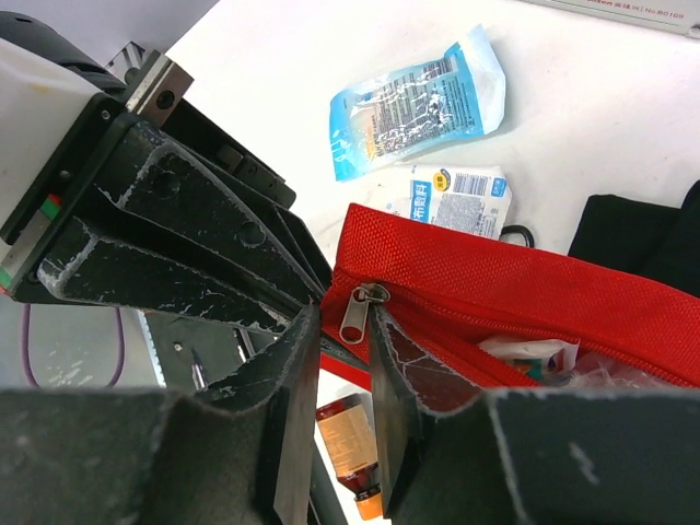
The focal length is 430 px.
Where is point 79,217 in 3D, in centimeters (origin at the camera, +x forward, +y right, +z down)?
(11.4, -7.3, -1.3)

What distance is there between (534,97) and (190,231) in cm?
34.6

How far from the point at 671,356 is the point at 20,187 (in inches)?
7.62

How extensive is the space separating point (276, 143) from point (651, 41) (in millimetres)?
355

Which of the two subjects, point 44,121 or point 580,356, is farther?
point 580,356

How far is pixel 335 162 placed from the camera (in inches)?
17.28

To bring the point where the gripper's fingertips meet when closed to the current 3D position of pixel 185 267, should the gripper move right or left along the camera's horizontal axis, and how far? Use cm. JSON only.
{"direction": "left", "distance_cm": 4.9}

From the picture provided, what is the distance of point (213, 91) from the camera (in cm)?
53.0

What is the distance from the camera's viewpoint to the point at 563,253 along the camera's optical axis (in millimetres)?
344

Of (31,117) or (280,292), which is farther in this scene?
(280,292)

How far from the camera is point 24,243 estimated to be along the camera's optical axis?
115 mm

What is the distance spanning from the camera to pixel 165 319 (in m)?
0.51

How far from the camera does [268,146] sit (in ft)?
1.59

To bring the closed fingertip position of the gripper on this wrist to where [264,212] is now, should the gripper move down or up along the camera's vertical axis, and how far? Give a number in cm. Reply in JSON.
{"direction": "up", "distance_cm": 3.8}

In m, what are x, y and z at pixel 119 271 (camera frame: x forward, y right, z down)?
(0.119, -0.064, 0.002)

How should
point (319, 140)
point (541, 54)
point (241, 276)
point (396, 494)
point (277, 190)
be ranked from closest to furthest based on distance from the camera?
point (396, 494)
point (241, 276)
point (277, 190)
point (541, 54)
point (319, 140)

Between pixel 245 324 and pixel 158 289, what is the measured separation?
0.03 m

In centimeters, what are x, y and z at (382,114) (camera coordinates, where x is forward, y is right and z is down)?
(41.4, 3.2, -14.5)

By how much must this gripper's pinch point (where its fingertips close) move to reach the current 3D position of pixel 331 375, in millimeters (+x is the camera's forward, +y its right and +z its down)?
(268, -16, 93)

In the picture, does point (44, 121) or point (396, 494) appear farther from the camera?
point (44, 121)

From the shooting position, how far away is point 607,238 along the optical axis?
0.32 m

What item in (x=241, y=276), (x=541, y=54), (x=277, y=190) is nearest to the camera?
(x=241, y=276)

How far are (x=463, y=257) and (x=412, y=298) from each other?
0.02m

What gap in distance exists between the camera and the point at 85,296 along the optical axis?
0.12 m

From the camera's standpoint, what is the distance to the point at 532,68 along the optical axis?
372 millimetres

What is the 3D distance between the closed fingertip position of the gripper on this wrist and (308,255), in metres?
0.05

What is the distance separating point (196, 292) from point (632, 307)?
0.14 metres
